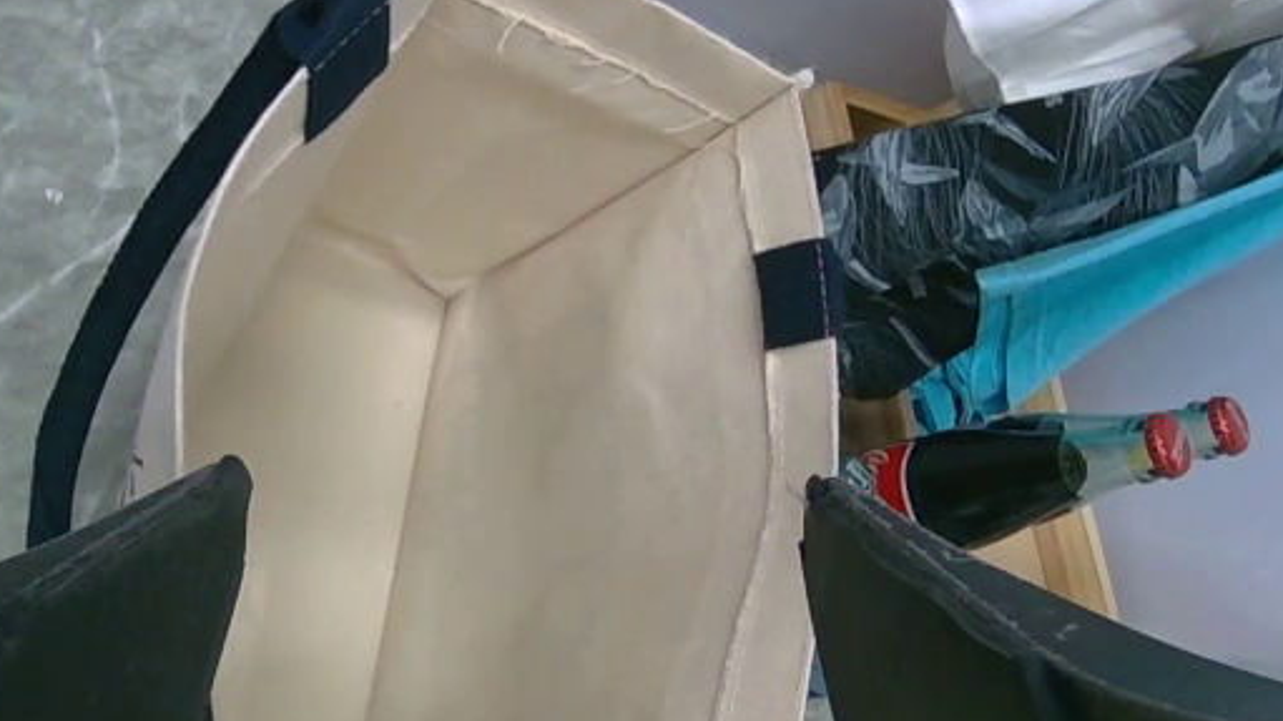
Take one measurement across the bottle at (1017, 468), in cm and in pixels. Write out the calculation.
Physical span ≈ 4.4 cm
Opposite edges: (1013, 431), (1024, 526)
Span in the image = √((1024 - 1013)² + (526 - 431)²) = 96 px
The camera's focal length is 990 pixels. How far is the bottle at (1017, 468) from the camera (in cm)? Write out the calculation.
Depth = focal length · physical span / span in the image = 990 · 4.4 / 96 = 45.4 cm
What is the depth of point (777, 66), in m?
0.81
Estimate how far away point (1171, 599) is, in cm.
77.0
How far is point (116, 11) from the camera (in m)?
0.49
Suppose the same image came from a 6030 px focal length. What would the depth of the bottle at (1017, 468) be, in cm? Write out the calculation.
Depth = focal length · physical span / span in the image = 6030 · 4.4 / 96 = 276.4 cm
